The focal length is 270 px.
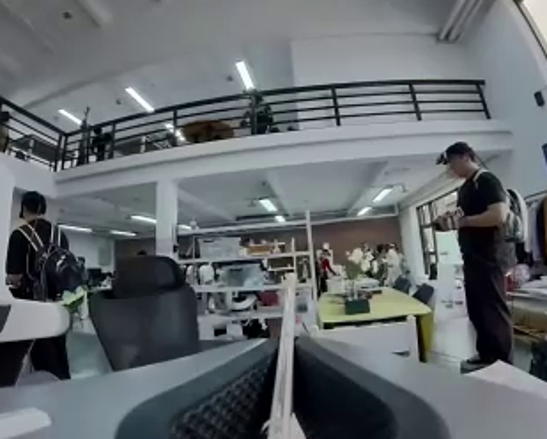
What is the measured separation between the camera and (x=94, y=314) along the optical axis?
89.7cm

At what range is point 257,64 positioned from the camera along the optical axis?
18.135 feet

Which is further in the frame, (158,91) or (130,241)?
(130,241)

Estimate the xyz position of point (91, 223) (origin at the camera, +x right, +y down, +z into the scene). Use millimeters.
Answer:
(-4841, 147, 6429)

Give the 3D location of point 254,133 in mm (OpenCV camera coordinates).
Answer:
(-310, -1320, 3990)

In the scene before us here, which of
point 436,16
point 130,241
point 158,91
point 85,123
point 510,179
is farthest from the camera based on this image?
point 130,241

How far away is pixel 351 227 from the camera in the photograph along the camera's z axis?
7.720 m

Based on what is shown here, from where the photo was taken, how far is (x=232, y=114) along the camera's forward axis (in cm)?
422.4

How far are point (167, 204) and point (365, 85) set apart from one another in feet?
11.460

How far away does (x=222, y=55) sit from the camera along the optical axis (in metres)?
5.251

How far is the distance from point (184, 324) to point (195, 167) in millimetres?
2917

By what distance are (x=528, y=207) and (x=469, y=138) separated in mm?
1300

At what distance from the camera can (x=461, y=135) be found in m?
3.233

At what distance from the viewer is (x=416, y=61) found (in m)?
3.830

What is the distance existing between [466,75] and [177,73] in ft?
20.070

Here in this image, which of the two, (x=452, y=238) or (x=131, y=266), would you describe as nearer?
(x=131, y=266)

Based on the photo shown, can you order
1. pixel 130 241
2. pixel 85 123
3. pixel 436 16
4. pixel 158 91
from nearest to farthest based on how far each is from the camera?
pixel 436 16 < pixel 85 123 < pixel 158 91 < pixel 130 241

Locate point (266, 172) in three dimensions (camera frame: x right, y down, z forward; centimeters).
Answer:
(-10.8, -68.8, 387.2)

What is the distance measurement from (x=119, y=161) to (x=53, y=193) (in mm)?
1597

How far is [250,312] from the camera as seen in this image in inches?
138.01

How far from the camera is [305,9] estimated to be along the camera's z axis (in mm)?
4061

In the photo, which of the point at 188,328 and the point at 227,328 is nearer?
the point at 188,328

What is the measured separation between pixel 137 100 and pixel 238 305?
6083 millimetres
